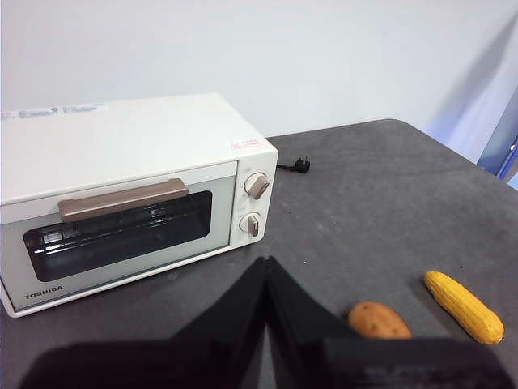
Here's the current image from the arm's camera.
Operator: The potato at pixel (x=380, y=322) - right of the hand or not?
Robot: Yes
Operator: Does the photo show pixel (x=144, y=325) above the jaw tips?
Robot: No.
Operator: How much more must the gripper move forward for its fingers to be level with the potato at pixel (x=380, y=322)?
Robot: About 0.291 meters.
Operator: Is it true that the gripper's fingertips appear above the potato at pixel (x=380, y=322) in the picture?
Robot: Yes.
